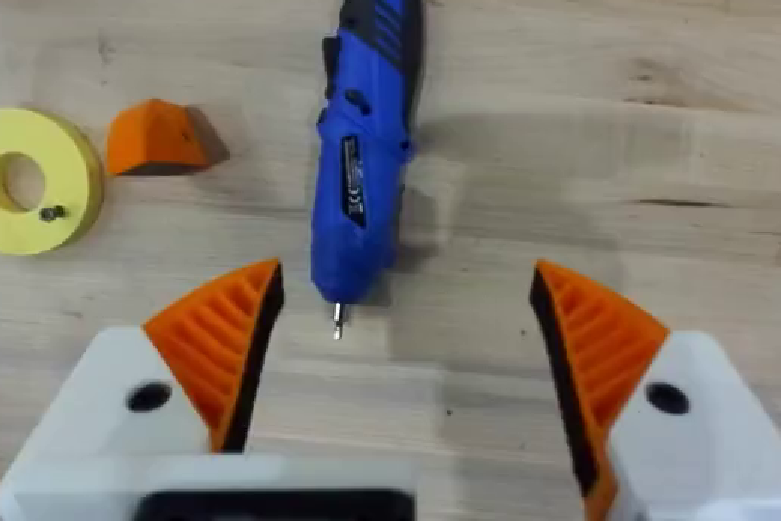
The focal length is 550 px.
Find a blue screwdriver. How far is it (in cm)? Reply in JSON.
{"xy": [363, 145], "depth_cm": 30.4}
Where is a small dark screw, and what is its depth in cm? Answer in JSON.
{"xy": [48, 214], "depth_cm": 32.8}
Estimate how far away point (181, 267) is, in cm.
35.6
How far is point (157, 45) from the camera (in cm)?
33.8
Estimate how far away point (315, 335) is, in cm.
36.2
